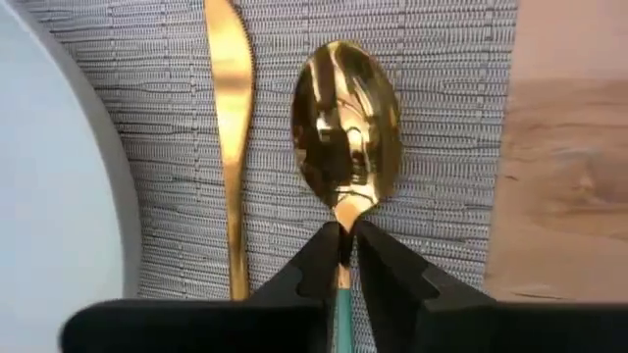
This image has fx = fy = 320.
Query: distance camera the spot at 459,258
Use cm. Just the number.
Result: 10.6
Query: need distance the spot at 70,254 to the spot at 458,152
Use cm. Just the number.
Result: 16.8
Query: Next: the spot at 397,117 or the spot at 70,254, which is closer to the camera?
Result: spot at 397,117
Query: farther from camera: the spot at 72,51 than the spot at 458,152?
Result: yes
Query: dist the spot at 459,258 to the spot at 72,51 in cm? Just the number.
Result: 17.1
